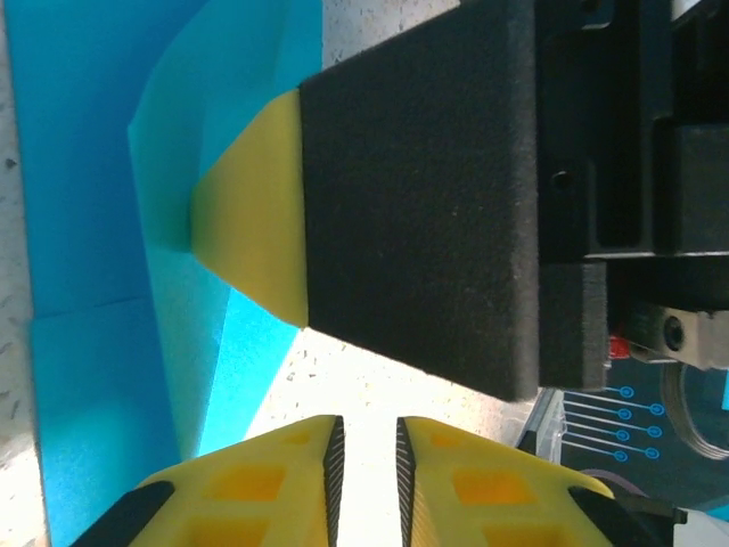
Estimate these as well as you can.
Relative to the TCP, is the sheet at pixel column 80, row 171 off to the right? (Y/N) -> N
